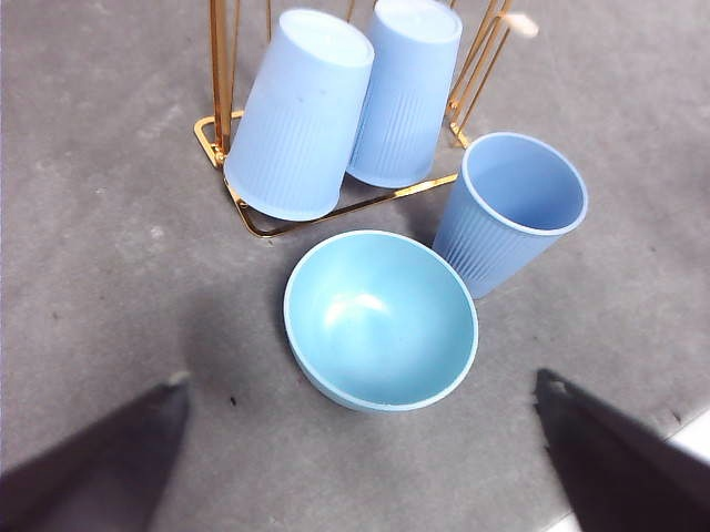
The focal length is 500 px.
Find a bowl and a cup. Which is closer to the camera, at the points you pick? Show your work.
Bowl: pixel (381, 315), depth: about 35.5 cm
Cup: pixel (292, 146), depth: about 30.3 cm
Comparison: 30.3 < 35.5
Closer to the camera: cup
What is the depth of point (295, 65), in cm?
27.6
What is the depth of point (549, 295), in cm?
41.1
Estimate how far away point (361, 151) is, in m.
0.359
